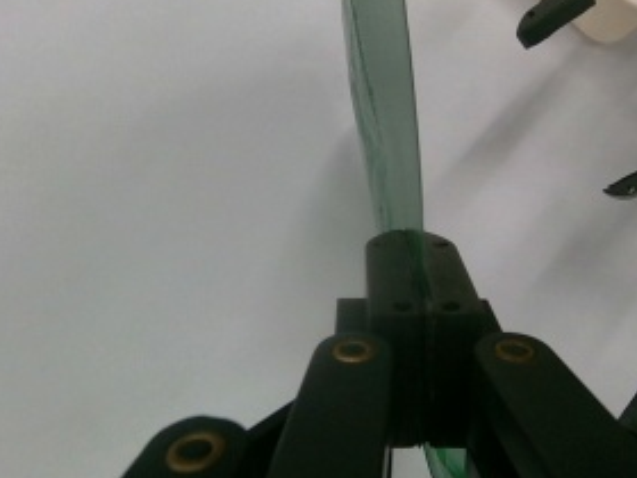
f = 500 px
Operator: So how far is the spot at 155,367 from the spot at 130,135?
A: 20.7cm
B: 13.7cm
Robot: B
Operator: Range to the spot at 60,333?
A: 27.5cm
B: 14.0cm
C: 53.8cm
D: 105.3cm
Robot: A
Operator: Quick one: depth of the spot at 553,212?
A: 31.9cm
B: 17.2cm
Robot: A
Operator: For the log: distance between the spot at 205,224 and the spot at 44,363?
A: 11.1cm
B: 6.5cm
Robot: A
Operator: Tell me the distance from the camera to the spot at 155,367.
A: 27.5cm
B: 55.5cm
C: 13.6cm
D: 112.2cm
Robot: A
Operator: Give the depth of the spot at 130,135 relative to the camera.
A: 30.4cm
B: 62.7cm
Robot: A
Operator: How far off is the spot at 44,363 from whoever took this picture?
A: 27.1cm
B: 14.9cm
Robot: A
